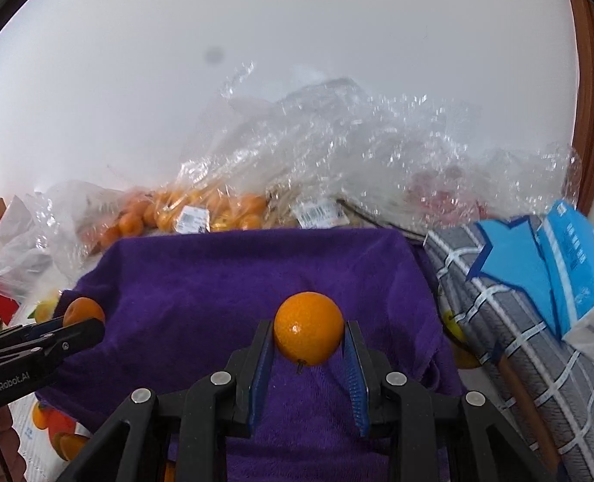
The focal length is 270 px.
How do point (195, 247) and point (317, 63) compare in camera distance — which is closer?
point (195, 247)

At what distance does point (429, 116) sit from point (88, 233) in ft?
1.467

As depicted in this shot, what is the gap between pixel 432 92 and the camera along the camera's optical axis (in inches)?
11.52

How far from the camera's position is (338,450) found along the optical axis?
12.2 cm

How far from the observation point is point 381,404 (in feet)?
0.213

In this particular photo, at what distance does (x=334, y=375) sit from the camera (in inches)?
6.55

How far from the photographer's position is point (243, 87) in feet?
1.057

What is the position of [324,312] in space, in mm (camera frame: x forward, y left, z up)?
(112, -12, -31)

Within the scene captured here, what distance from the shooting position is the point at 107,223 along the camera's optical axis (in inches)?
12.29

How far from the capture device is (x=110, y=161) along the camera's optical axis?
0.397 m

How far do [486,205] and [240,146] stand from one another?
33.4 centimetres

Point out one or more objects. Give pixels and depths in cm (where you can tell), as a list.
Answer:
- blue tissue pack [585, 278]
- orange [309, 328]: 10.7 cm

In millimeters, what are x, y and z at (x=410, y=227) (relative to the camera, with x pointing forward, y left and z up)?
(263, -119, 15)

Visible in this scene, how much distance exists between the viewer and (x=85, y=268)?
0.981 ft

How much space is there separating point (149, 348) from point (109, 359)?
4.6cm

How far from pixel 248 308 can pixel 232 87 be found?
295 millimetres

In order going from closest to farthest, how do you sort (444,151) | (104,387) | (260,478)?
(260,478) → (104,387) → (444,151)

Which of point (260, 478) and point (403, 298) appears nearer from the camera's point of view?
point (260, 478)
